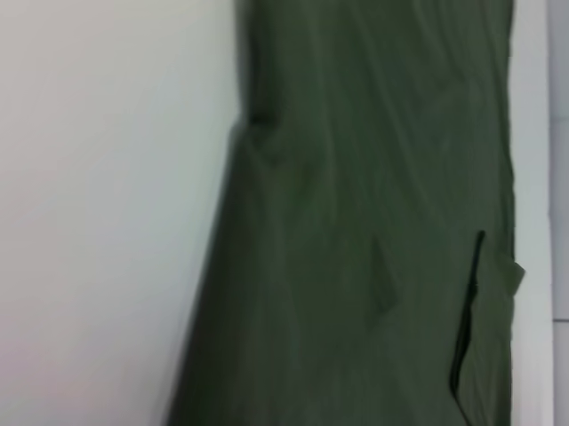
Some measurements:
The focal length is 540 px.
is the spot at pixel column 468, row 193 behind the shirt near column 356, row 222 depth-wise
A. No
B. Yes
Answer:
B
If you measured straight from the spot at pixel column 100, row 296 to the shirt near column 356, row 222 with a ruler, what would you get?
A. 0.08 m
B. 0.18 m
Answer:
B
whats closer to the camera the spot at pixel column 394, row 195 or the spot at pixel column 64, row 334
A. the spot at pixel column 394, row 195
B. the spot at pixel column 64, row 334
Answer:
B
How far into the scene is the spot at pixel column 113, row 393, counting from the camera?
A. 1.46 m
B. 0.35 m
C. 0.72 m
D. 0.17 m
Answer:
D
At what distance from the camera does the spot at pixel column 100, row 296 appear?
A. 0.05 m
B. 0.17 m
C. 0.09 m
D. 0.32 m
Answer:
B
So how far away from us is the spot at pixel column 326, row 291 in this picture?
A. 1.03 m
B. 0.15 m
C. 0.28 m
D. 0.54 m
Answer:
C
